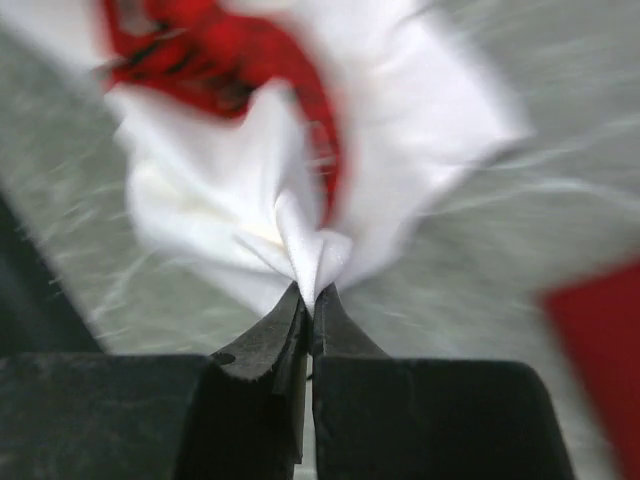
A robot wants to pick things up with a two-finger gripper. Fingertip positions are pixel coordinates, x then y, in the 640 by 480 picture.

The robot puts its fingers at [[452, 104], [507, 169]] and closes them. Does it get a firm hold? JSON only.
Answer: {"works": true}

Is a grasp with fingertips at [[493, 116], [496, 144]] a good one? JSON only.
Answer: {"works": false, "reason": "too_narrow"}

